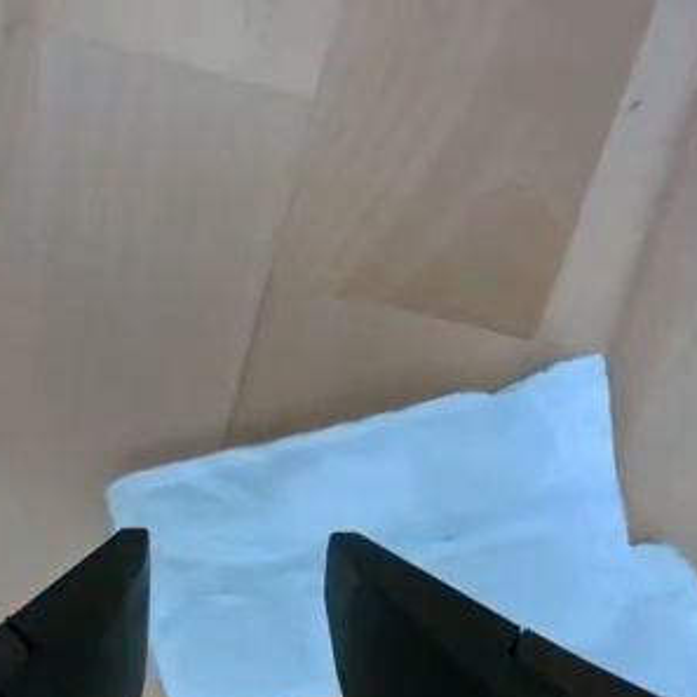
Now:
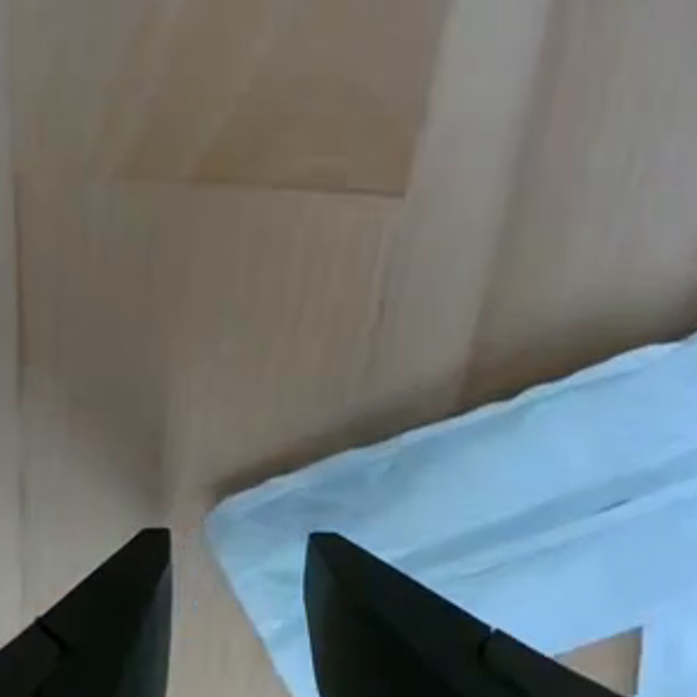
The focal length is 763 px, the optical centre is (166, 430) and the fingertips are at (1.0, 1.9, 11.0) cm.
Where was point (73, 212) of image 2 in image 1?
[300, 311]
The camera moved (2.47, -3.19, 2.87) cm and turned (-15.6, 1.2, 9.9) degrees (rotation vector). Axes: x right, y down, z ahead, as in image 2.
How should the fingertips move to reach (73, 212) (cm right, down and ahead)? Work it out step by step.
Match in image 1: (300, 311)
Lens distortion: small
With the camera's turn undone = (300, 311) rotated by (15.6, -1.2, -9.9) degrees = (251, 62)
Disparity in x = 251 − 73 = 178 px
Pixels from centre = 251 − 166 = 85 px
Depth = (focal length × move right − pixels from centre × move ahead) ÷ disparity = (763 × 2.47 − 85 × 2.87) ÷ 178 = (1884.61 − 243.95) ÷ 178 = 1640.66 ÷ 178 = 9.2 cm
Right of the camera = (x − centre x) × depth ÷ focal length = (73 − 166) × 9.2 ÷ 763 = -1.1 cm
Down from the camera = (y − centre y) × depth ÷ focal length = (212 − 430) × 9.2 ÷ 763 = -2.6 cm
From the fingertips = (right, down, depth) − fingertips = (-1.1, -2.6, 9.2) − (1.0, 1.9, 11.0) = (-2.1, -4.5, -1.8) cm
If I closed now, would that point be between the fingertips? no
